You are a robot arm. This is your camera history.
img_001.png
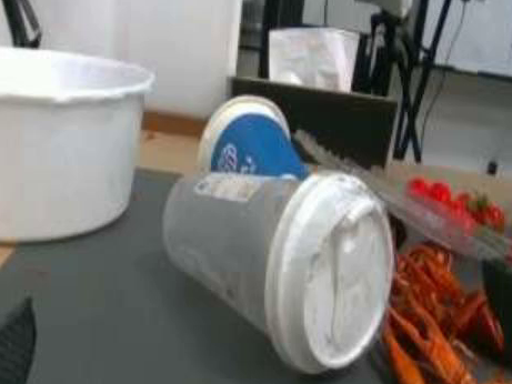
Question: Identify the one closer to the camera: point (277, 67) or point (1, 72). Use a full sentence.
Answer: Looking at point (277, 67) and point (1, 72), what sits nearer the lens is point (1, 72).

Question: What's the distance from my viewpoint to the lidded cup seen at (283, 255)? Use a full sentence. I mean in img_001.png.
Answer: The lidded cup seen at (283, 255) lies at roughly 27.8 cm from the camera.

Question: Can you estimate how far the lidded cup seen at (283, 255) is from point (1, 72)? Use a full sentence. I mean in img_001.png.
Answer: Measured in 3D, the distance from point (1, 72) to the lidded cup seen at (283, 255) is 39.3 cm.

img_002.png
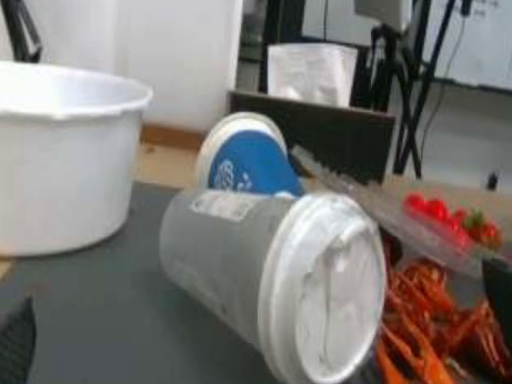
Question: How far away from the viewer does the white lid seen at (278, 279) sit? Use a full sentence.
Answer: From the lens, the white lid seen at (278, 279) is about 27.9 cm away.

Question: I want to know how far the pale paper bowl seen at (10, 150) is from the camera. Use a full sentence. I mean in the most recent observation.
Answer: The camera's distance to the pale paper bowl seen at (10, 150) comes out to 37.1 cm.

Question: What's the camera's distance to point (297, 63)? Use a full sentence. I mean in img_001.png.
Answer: The range from the camera to point (297, 63) is 79.5 cm.

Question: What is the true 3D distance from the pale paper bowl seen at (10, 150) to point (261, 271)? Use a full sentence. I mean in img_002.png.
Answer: The real-world distance between the pale paper bowl seen at (10, 150) and point (261, 271) is approximately 20.3 cm.

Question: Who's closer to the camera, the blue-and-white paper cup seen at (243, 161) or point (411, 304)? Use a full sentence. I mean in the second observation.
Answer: Between point (411, 304) and the blue-and-white paper cup seen at (243, 161), the nearer to the camera turns out to be point (411, 304).

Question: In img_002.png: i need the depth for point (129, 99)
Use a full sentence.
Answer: From the lens, point (129, 99) is about 53.4 cm away.

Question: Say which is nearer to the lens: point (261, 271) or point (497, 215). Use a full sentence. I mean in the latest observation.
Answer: When point (261, 271) and point (497, 215) are compared by distance to the camera, the closer is point (261, 271).

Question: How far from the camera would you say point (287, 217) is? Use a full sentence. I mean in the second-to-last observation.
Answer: The distance from the camera to point (287, 217) is 28.2 cm.

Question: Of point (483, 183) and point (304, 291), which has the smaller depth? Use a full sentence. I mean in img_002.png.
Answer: Between point (483, 183) and point (304, 291), the one closer to the camera is point (304, 291).

